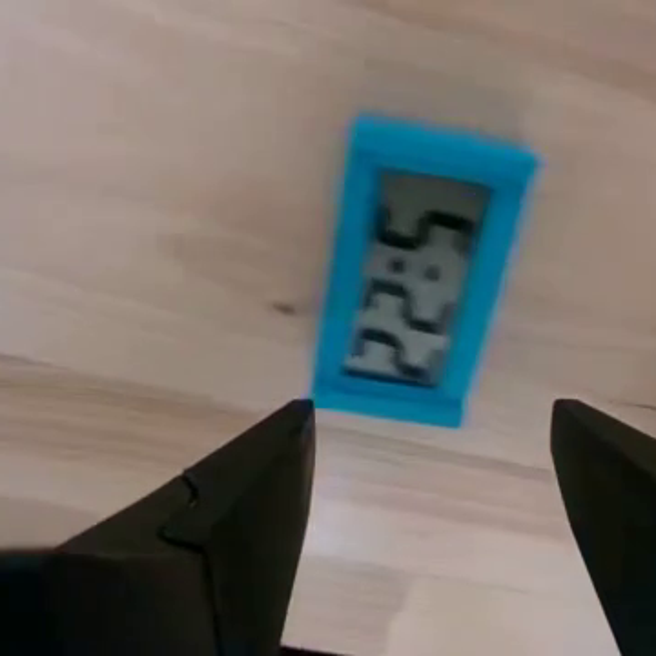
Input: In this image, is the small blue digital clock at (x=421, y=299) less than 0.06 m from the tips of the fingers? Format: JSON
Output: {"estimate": true}
